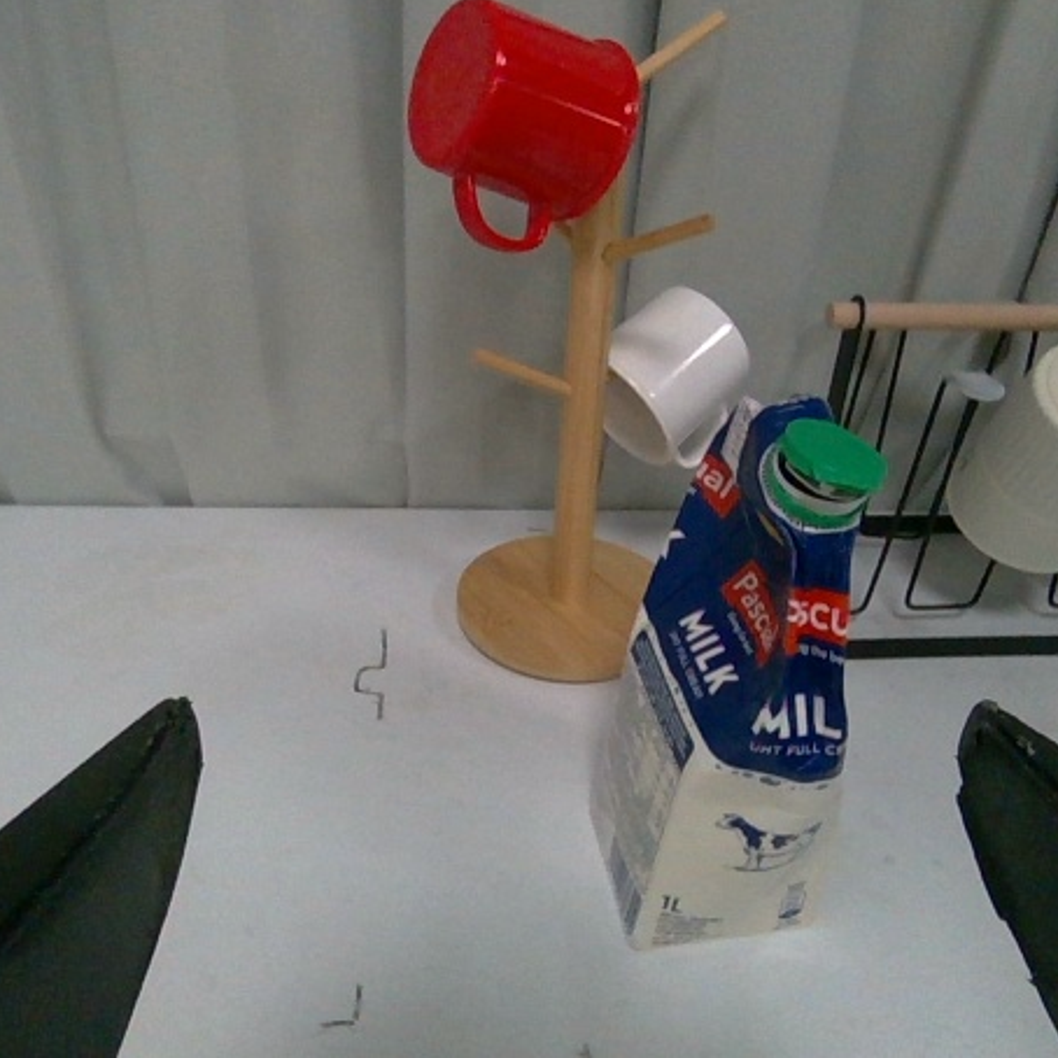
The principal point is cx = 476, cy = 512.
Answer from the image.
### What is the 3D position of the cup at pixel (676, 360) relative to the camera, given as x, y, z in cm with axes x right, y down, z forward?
[9.9, -7.6, 46.5]

